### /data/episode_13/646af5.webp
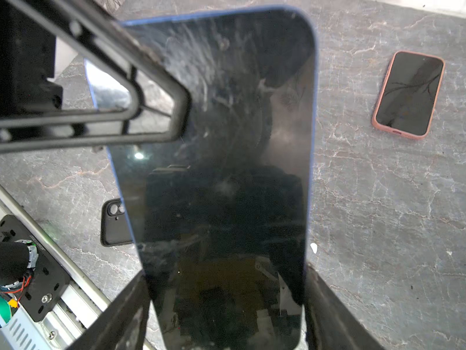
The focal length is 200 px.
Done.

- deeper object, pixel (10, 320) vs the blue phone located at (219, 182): pixel (10, 320)
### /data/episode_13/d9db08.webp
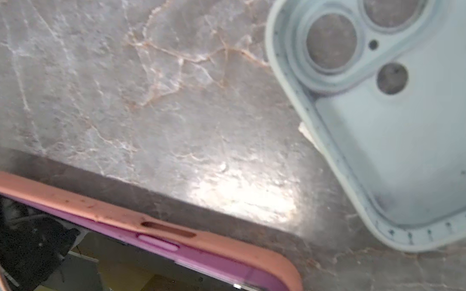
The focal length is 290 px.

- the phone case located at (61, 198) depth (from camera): 129 mm
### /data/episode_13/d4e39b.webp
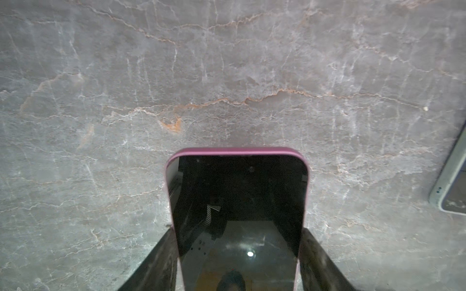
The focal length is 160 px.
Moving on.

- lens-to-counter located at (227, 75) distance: 140 mm
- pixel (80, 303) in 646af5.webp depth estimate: 308 mm
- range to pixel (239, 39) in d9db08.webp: 90 mm
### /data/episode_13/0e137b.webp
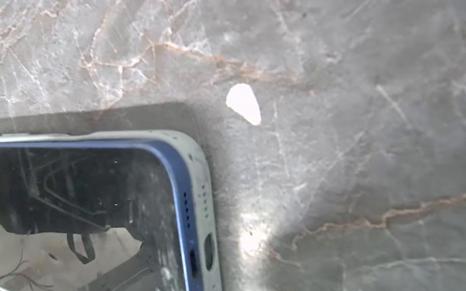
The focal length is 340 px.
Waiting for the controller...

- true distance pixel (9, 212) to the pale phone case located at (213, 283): 106 mm
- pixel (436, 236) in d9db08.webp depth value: 75 mm
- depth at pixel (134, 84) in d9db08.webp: 111 mm
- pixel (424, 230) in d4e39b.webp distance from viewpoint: 197 mm
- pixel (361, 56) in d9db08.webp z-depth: 76 mm
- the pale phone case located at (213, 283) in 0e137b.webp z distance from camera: 113 mm
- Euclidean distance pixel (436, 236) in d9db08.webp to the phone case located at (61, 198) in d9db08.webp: 137 mm
